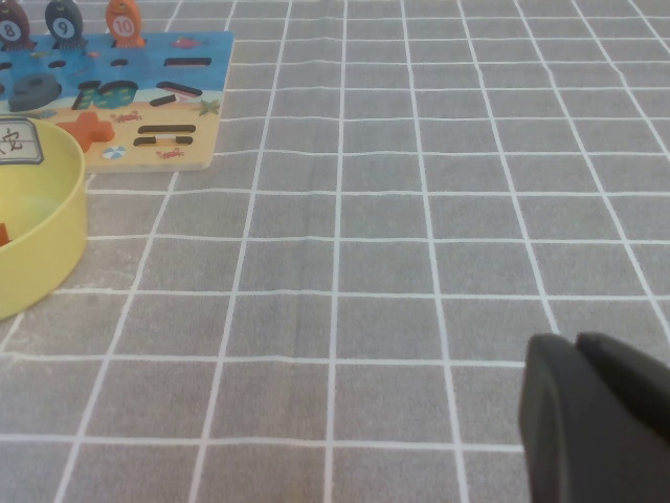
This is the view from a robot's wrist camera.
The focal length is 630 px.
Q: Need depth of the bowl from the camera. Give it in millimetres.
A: 298 mm or so.
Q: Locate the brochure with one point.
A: I don't see the brochure anywhere in the frame.
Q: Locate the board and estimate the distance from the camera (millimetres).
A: (158, 104), 438 mm
